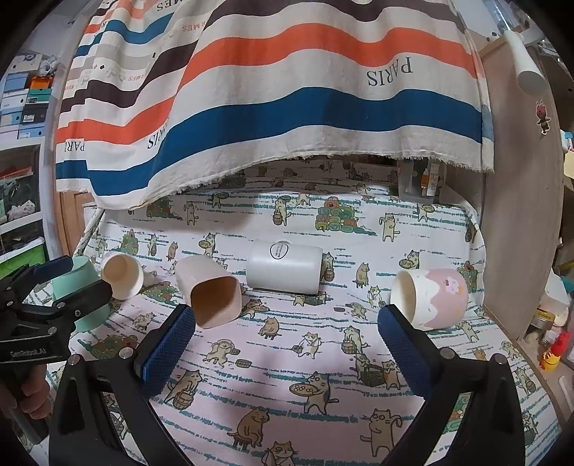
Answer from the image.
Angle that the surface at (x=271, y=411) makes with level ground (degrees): 0
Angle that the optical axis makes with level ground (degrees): 14
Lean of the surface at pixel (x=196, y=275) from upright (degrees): 75
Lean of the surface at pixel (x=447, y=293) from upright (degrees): 42
